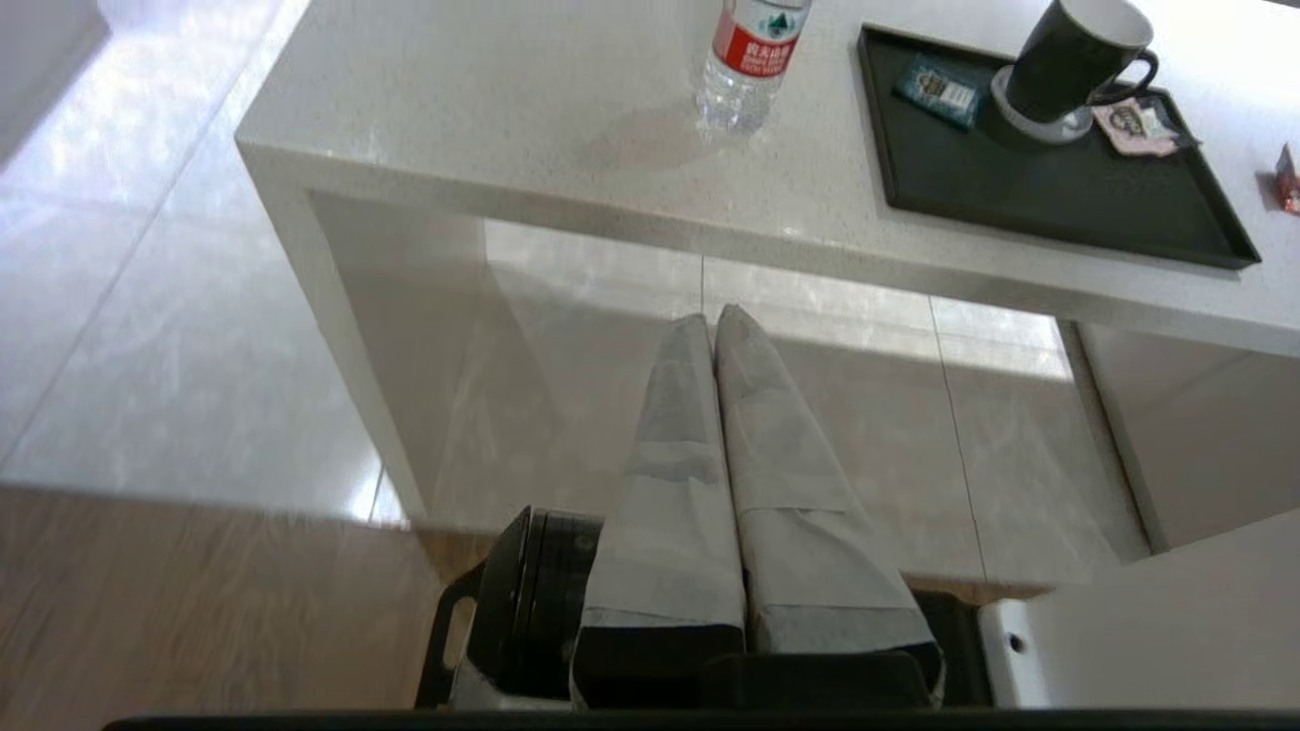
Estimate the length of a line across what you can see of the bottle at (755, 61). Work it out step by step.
True size ~ 6.0 cm
Endpoints: (711, 49), (784, 70)
Size in pixels = sqrt((784 - 711)**2 + (70 - 49)**2) = 76 px
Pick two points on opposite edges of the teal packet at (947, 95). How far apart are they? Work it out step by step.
True size ~ 8.1 cm
Endpoints: (904, 73), (977, 111)
Size in pixels = sqrt((977 - 904)**2 + (111 - 73)**2) = 82 px
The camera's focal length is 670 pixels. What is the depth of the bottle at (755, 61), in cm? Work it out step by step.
Distance = focal length * true size / size in pixels = 670 * 6.0 / 76 = 52.9 cm
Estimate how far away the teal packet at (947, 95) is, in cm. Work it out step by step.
Distance = focal length * true size / size in pixels = 670 * 8.1 / 82 = 66.2 cm
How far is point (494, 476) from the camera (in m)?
1.36
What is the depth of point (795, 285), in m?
1.70
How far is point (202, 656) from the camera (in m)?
1.10
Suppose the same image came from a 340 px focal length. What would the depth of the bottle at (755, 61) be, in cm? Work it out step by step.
Distance = focal length * true size / size in pixels = 340 * 6.0 / 76 = 26.8 cm
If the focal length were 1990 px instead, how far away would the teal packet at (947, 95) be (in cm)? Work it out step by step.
Distance = focal length * true size / size in pixels = 1990 * 8.1 / 82 = 196.6 cm
